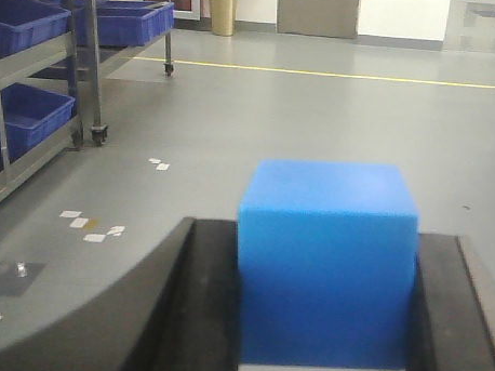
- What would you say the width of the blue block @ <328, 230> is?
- 3.2 cm.
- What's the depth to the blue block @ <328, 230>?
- 9.4 cm.
